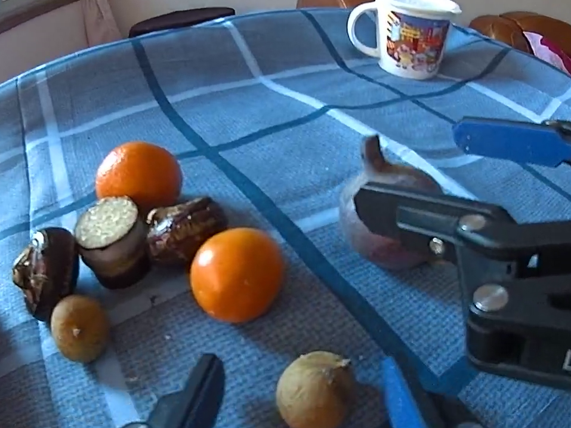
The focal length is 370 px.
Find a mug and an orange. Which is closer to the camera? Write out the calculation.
Mug: at (413, 20), depth ≈ 30.4 cm
Orange: at (238, 268), depth ≈ 13.1 cm
Comparison: 13.1 < 30.4
Answer: orange
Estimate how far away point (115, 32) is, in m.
1.683
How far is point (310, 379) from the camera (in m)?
0.108
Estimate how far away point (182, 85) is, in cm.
30.3
